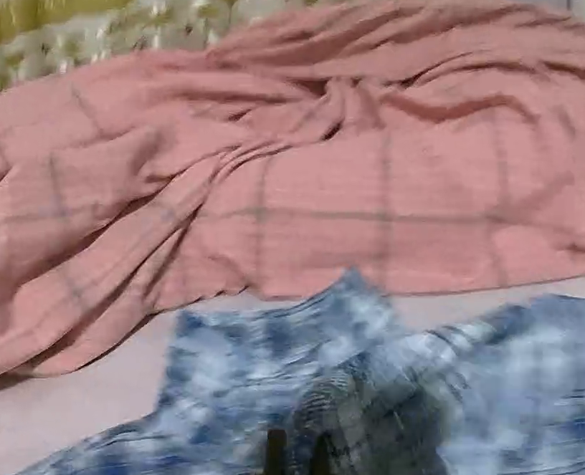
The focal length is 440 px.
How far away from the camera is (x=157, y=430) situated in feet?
0.913

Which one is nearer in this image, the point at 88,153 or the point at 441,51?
the point at 88,153

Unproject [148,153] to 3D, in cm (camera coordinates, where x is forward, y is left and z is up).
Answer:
(42.4, 14.3, 8.9)

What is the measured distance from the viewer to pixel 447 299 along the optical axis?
36.5 cm

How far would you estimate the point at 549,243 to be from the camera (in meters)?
0.381

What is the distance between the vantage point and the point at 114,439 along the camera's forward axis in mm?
273

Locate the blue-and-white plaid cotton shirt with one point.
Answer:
[542, 467]

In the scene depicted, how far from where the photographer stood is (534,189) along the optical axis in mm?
372

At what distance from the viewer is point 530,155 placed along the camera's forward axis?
14.82 inches

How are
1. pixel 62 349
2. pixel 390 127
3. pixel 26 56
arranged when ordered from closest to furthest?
pixel 62 349
pixel 390 127
pixel 26 56

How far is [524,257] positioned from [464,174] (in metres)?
0.096

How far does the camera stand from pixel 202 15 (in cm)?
78.1

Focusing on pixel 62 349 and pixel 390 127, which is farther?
pixel 390 127

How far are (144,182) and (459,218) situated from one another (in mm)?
298

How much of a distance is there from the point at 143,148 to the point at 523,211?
1.213 ft

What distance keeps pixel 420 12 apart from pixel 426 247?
342 millimetres

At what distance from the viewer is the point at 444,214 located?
373mm

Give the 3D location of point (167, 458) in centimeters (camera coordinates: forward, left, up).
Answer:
(25.9, 8.5, -14.5)
